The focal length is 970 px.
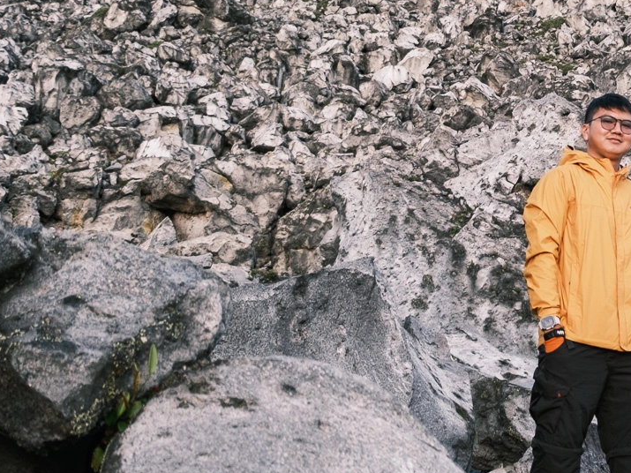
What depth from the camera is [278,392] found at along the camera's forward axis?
196 inches

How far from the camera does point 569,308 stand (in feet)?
18.3

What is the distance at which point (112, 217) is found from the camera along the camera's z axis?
21.6m

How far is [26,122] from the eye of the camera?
26.7 meters

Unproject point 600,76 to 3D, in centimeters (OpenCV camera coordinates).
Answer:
(950, -539, 3154)

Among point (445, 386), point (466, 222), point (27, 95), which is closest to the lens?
point (445, 386)

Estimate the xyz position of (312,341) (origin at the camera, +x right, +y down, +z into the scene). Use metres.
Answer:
(0.01, 0.69, 6.70)

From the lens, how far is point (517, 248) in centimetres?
1373

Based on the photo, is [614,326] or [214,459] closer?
[214,459]

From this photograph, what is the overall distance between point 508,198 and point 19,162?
40.1ft

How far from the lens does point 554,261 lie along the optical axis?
5663 mm

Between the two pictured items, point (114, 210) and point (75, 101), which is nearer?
point (114, 210)

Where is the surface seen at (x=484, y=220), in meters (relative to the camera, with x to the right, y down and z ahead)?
(2.50, -0.23, 14.32)

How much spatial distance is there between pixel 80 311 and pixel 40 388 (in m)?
0.53

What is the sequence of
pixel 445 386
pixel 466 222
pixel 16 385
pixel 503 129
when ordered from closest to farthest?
pixel 16 385, pixel 445 386, pixel 466 222, pixel 503 129

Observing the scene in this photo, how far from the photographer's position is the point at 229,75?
31547 mm

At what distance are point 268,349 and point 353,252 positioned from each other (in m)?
7.83

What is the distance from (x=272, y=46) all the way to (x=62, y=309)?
2930 centimetres

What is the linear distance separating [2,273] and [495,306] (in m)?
8.20

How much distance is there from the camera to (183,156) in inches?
926

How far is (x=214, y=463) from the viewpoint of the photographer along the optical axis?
439 cm

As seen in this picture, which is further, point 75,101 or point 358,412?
point 75,101

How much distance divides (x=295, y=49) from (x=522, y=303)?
22.4 meters
